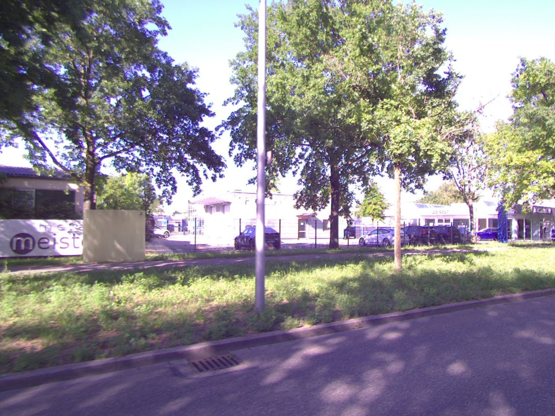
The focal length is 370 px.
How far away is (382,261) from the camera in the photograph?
12.0 m

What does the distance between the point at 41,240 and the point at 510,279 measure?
18.2 meters

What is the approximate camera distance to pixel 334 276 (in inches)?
361

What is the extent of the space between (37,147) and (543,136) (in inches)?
870

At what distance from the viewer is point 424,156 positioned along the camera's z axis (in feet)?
30.6

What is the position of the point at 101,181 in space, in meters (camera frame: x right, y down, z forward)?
(-8.62, -1.26, 18.79)

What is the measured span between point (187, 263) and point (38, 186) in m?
15.4

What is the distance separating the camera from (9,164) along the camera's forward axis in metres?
24.0

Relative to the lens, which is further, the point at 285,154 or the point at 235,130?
the point at 285,154

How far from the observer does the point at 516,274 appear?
29.4ft

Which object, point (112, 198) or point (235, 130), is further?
point (112, 198)

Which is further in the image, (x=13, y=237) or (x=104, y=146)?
(x=13, y=237)

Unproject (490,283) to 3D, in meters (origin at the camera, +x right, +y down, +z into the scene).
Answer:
(4.77, 1.62, 8.03)

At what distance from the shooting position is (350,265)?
10749 mm

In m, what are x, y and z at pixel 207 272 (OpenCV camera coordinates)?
(-1.74, 1.57, 9.44)

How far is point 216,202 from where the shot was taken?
41.9 m

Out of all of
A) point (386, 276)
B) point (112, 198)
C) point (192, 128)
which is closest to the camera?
point (386, 276)

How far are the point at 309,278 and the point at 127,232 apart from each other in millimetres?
12931

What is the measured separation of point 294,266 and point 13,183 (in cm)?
1839

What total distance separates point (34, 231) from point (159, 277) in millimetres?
11645

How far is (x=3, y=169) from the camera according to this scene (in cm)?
2085

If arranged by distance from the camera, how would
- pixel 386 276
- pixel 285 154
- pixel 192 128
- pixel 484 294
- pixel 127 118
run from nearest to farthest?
pixel 484 294, pixel 386 276, pixel 127 118, pixel 192 128, pixel 285 154

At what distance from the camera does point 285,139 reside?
1820cm
